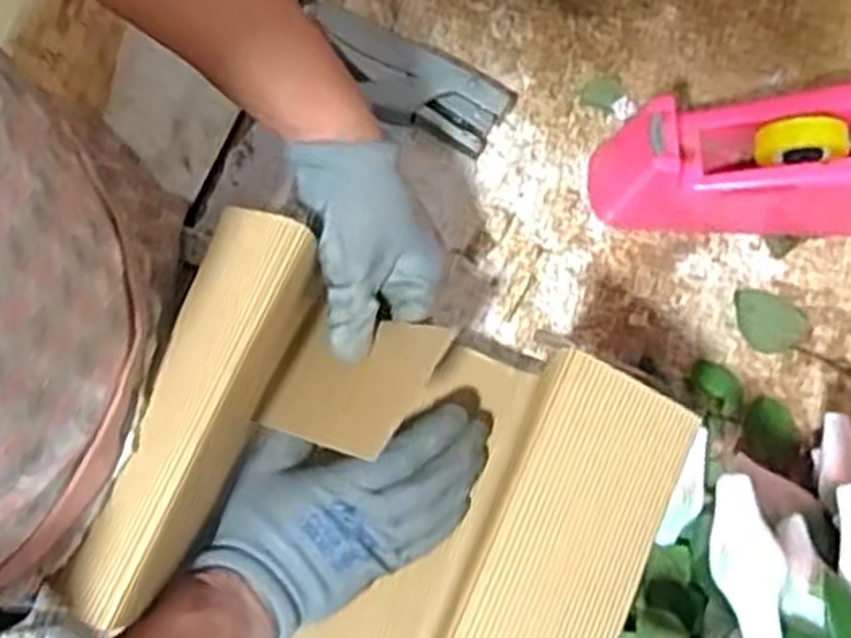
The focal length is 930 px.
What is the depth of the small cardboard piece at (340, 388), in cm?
52.6
